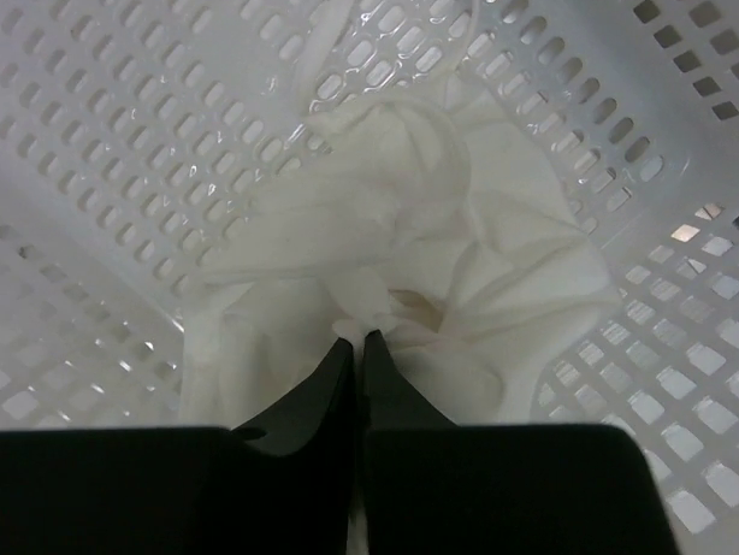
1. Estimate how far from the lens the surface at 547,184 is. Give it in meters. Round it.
The distance from the camera to the surface at 547,184 is 0.16 meters.
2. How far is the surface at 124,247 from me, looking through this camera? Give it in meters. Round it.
The surface at 124,247 lies at roughly 0.18 meters from the camera.
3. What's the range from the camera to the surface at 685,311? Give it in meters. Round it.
The estimated depth of the surface at 685,311 from the camera is 0.14 meters.
